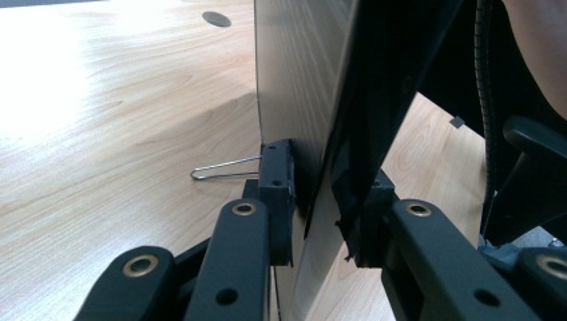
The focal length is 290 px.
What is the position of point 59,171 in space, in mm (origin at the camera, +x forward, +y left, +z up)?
(235, 182, -10)

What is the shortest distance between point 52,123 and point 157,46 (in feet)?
0.587

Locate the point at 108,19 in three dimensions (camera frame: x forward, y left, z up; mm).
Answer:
(385, 232, 189)

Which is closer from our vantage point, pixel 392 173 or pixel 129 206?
pixel 129 206

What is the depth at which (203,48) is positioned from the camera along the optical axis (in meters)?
0.421

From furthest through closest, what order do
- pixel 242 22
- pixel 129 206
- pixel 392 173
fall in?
pixel 242 22, pixel 392 173, pixel 129 206

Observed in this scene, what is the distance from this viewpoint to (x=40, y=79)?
28.5 centimetres

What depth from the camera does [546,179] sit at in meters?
0.385

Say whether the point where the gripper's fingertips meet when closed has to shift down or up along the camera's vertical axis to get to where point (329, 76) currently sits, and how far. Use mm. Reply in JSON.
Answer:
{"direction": "up", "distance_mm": 24}

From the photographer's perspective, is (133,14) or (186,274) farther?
(133,14)

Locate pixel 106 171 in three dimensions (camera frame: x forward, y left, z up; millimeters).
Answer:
(250, 152, -10)

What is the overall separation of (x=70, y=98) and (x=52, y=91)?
17mm

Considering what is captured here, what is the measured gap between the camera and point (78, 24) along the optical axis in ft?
1.169

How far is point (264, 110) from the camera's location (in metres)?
0.285

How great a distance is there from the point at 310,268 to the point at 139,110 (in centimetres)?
27.9

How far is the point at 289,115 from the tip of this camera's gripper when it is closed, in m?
0.028

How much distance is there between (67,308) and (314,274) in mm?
180

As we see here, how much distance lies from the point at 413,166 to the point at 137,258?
425mm

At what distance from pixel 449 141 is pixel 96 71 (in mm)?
544

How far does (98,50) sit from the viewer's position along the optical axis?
34.1cm

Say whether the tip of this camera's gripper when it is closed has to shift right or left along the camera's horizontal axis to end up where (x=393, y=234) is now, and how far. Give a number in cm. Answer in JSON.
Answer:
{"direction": "right", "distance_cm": 1.8}

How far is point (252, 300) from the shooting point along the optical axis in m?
0.049

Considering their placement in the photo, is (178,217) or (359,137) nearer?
(359,137)

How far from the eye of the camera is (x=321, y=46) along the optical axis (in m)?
0.065

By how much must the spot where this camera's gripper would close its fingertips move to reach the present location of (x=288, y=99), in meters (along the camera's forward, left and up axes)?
(0.013, 0.008, 0.033)

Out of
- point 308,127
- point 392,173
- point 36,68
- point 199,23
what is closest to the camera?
point 308,127

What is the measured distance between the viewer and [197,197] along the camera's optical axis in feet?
0.871
